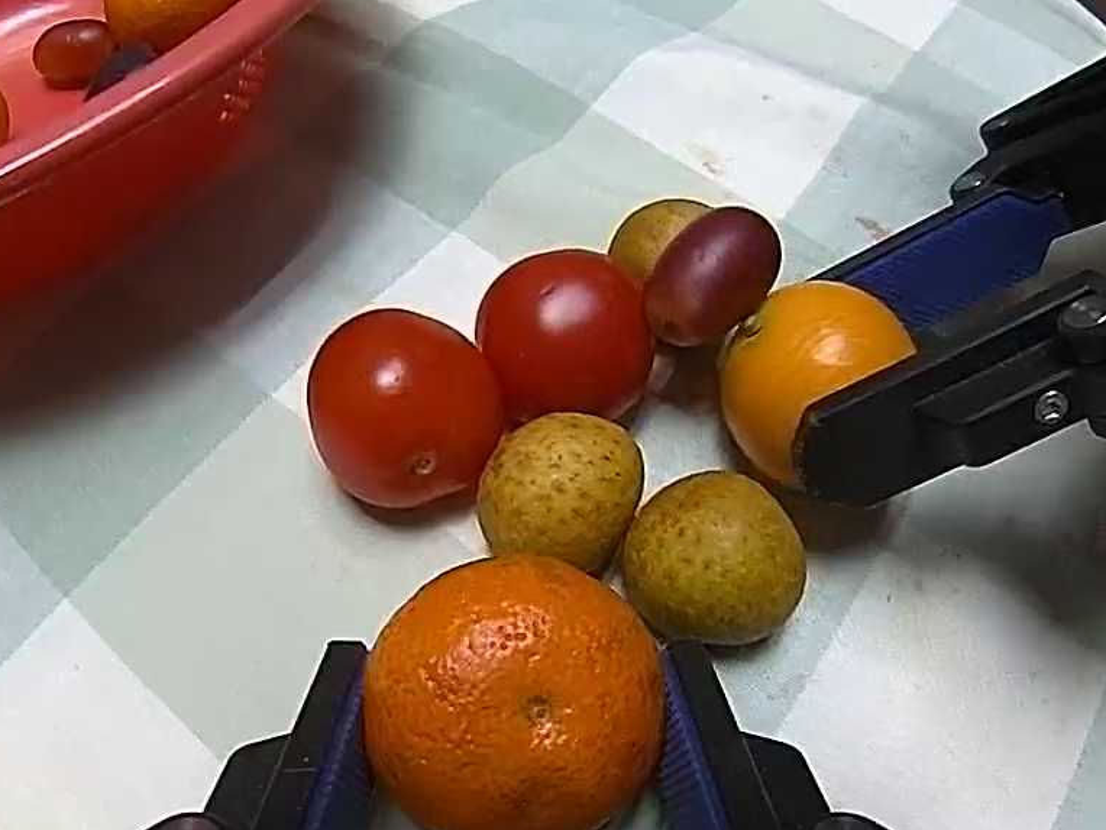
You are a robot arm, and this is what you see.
Going sideways from the right border of the picture to the dark fruit at (712, 274), would the path cross the mandarin at (511, 687)'s horizontal position? -> no
Suppose the wrist-camera picture is spun 180 degrees. Of the dark fruit at (712, 274) or the mandarin at (511, 687), which ends up closer to the image's top? -> the mandarin
If the dark fruit at (712, 274) were turned to face toward the mandarin at (511, 687), which way would it face in the image, left or right? -> left
